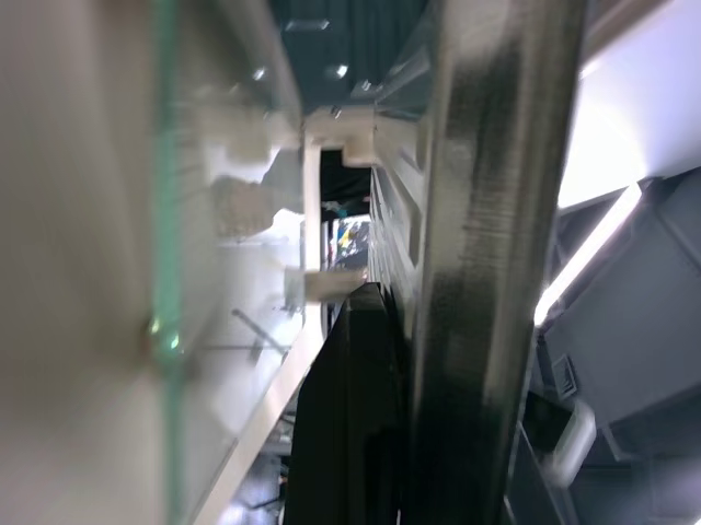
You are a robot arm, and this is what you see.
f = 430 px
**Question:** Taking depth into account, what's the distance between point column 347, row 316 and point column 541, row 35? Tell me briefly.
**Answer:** Looks like 0.050 meters.

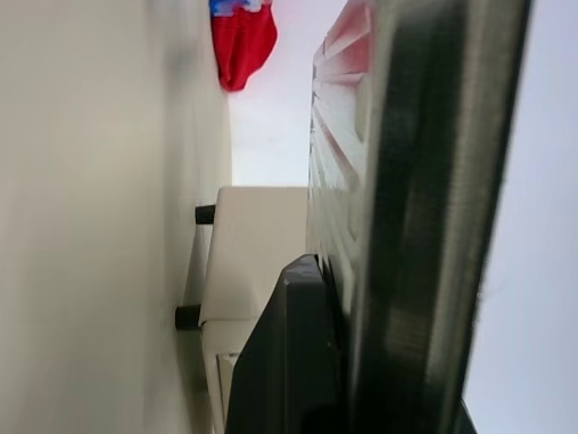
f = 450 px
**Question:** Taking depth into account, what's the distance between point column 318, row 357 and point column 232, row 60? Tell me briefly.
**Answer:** Looks like 0.535 meters.

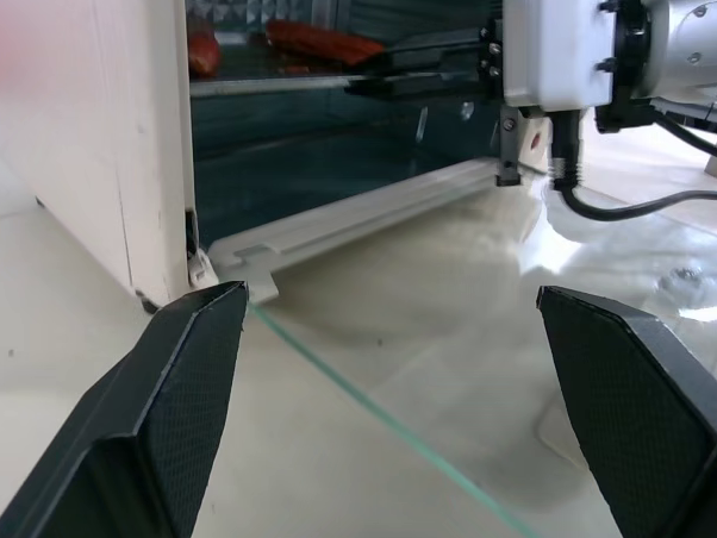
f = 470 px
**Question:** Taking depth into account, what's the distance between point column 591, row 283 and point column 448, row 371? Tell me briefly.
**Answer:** Looks like 0.128 meters.

